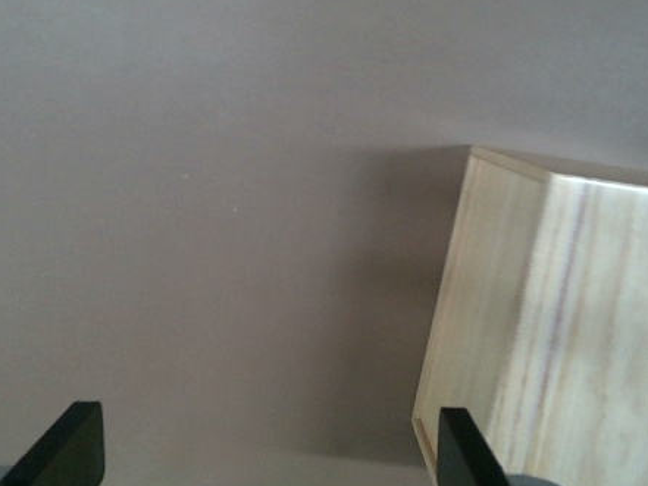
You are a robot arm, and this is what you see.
How far must the end effector move forward until its tips are level with the block near (601, 335), in cm? Leave out the unit.
28.7
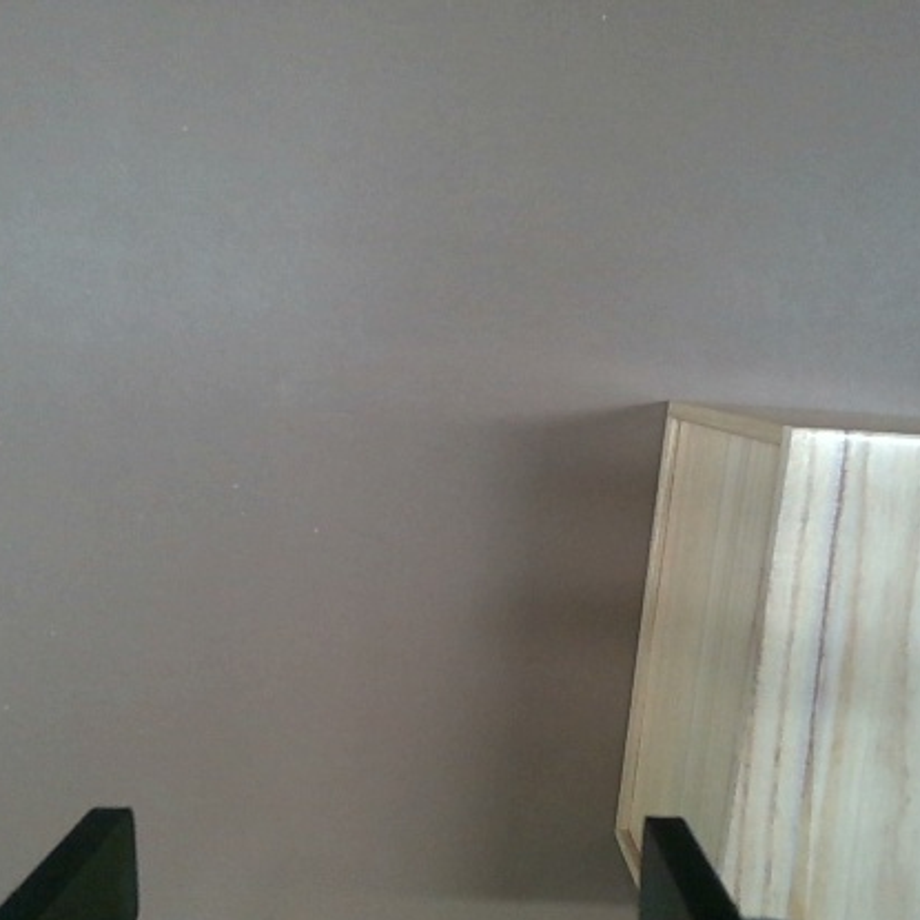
How far must the end effector move forward until its tips are level with the wooden box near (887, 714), in cm? Leave out the unit.
27.8
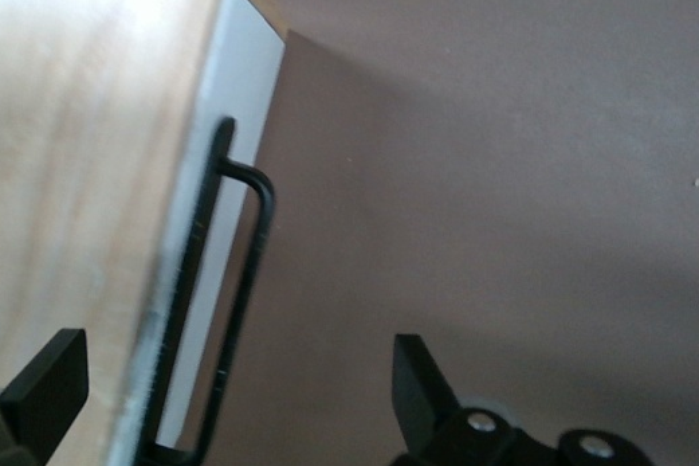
How far must the end effector move forward until its tips are level with the handle, in cm? Leave out the unit.
6.3
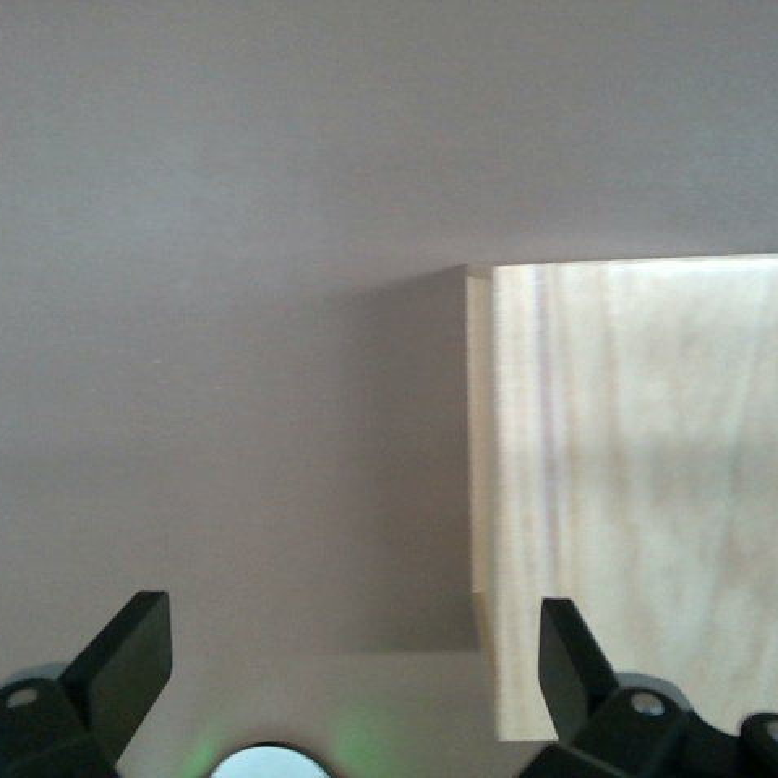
How far must the end effector move forward until its tips are level with the block, in cm? Leave out the unit.
24.3
